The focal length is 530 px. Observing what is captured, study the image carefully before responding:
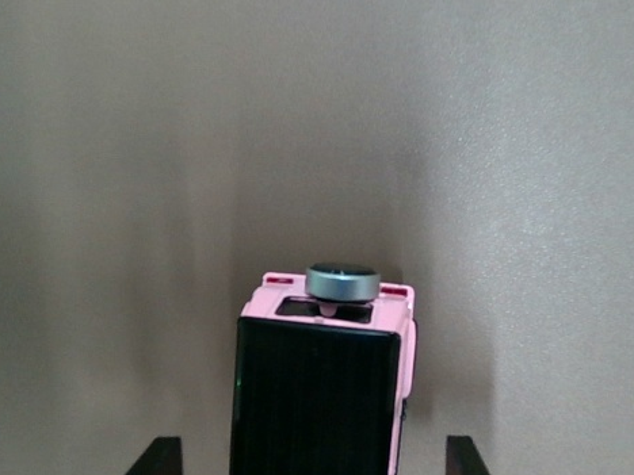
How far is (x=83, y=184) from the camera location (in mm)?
192

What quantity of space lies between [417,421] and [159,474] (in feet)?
0.289

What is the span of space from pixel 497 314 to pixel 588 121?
69 mm

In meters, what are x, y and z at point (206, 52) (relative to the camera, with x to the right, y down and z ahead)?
(-0.037, -0.063, 0.181)

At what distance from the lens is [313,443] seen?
0.137m

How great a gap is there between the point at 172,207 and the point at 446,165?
95 millimetres

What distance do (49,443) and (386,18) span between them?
0.648 ft

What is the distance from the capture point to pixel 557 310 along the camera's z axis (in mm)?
170

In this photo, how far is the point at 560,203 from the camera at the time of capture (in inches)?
6.59

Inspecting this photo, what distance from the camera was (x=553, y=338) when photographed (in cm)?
17.1

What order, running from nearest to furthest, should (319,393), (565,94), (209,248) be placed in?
1. (319,393)
2. (565,94)
3. (209,248)

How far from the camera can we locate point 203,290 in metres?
0.188

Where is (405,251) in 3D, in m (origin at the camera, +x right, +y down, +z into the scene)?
(0.030, 0.005, 0.176)

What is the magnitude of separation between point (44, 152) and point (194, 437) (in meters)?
0.116

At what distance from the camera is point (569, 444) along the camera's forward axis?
17.2 cm

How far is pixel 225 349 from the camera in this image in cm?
18.8

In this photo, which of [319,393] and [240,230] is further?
[240,230]

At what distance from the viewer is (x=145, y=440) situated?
196 mm

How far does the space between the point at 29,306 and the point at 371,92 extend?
5.78 inches

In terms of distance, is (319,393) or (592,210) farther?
(592,210)

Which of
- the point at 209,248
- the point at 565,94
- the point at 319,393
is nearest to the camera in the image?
the point at 319,393

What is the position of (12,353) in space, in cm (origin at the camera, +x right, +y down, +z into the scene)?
(-11.4, 4.4, 20.2)
